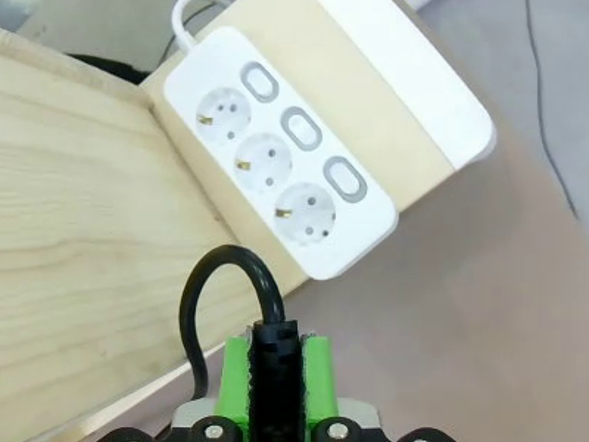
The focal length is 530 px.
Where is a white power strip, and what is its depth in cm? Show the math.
Location: (321, 204)
Edge pixels: (236, 185), (320, 117)
Span in pixels = √((320 − 236)² + (185 − 117)²) = 108 px
Actual span ≈ 6.9 cm
Depth = focal length × actual span / span in pixels = 530 × 6.9 / 108 = 33.9 cm
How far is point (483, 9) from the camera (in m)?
1.22
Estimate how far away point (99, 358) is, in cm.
17.8
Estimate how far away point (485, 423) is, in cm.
37.1
